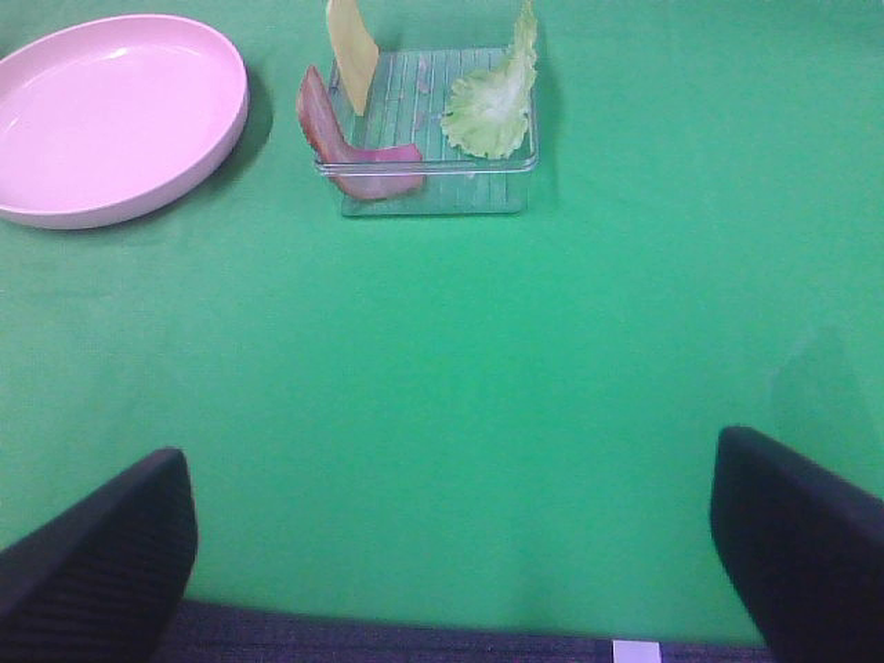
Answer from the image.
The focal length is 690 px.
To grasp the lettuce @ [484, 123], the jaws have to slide right.
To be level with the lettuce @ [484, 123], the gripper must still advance 15.5 in.
